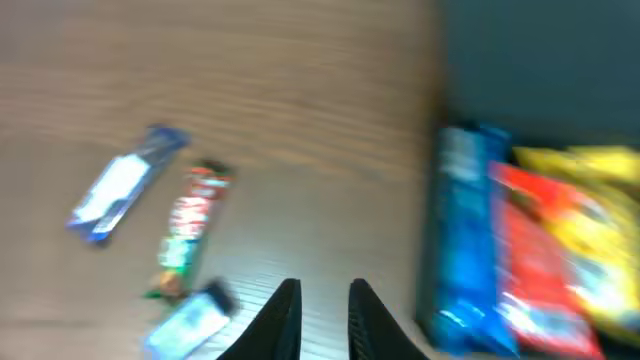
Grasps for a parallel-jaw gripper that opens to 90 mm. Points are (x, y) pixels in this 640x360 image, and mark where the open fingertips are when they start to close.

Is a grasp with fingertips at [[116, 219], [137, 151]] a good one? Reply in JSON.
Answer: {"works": false, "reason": "too_narrow"}

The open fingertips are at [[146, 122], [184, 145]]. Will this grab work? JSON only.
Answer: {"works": false, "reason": "slips"}

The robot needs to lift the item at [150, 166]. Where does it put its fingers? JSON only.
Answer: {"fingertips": [[100, 176], [143, 208]]}

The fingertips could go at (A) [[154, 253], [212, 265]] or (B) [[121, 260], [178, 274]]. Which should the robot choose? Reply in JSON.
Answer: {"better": "A", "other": "finger_hits_object"}

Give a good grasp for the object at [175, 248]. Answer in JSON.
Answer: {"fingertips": [[168, 224], [211, 238]]}

